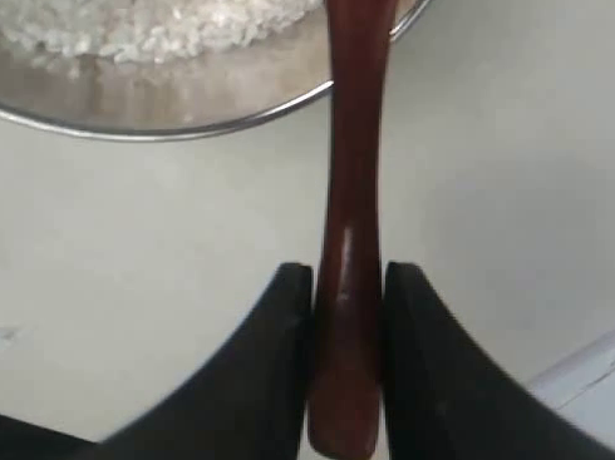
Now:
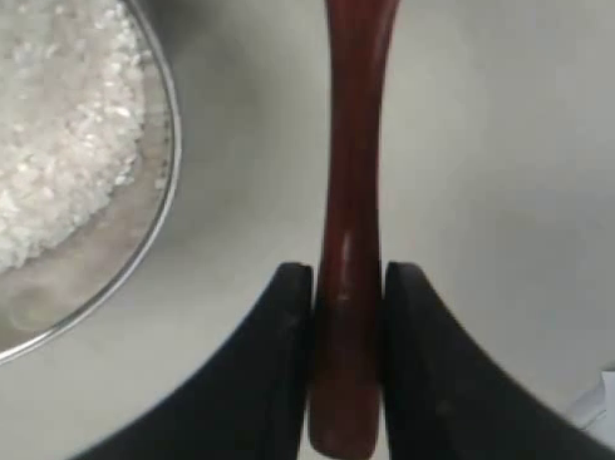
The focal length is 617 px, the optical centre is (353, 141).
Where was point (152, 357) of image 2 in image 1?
[282, 201]
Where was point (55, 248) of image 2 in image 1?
[281, 32]
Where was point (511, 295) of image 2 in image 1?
out of view
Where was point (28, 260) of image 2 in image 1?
[253, 41]
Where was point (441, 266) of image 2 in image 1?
[566, 150]
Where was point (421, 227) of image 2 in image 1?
[561, 103]
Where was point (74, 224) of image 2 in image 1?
[308, 6]
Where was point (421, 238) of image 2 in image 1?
[557, 116]
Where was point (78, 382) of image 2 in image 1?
[210, 216]
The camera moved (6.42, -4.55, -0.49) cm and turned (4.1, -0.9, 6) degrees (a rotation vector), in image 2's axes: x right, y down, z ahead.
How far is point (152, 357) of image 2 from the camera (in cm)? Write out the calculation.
Match in image 1: (282, 201)
Lens distortion: small
Without the rotation = (282, 201) rotated by (-4.1, 0.9, -6) degrees = (300, 252)
Disparity in x = 300 − 152 = 148 px
Pixels from centre = 300 − 353 = -53 px
Depth = (focal length × move right − pixels from centre × move ahead) ÷ disparity = (617 × 6.42 − (-53) × (-0.49)) ÷ 148 = (3961.14 − 25.97) ÷ 148 = 3935.17 ÷ 148 = 26.6 cm
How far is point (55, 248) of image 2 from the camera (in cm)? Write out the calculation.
Match in image 1: (281, 32)
Lens distortion: small
Without the rotation = (281, 32) rotated by (-4.1, 0.9, -6) degrees = (283, 85)
Disparity in x = 283 − 55 = 228 px
Pixels from centre = 283 − 353 = -70 px
Depth = (focal length × move right − pixels from centre × move ahead) ÷ disparity = (617 × 6.42 − (-70) × (-0.49)) ÷ 228 = (3961.14 − 34.3) ÷ 228 = 3926.84 ÷ 228 = 17.2 cm
